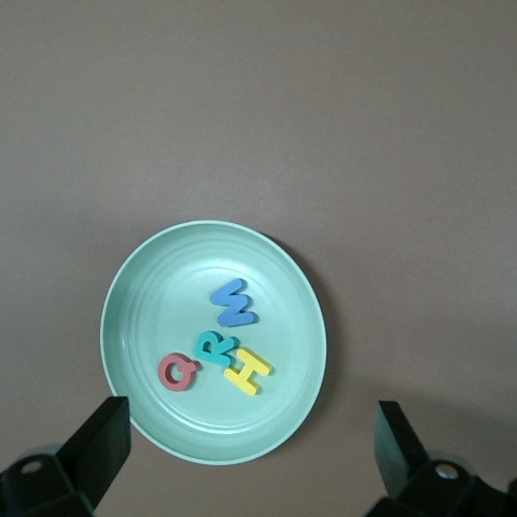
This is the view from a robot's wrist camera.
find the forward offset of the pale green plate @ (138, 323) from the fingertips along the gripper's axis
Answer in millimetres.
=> ~211 mm
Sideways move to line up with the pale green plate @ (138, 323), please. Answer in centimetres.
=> Left: 11.8 cm
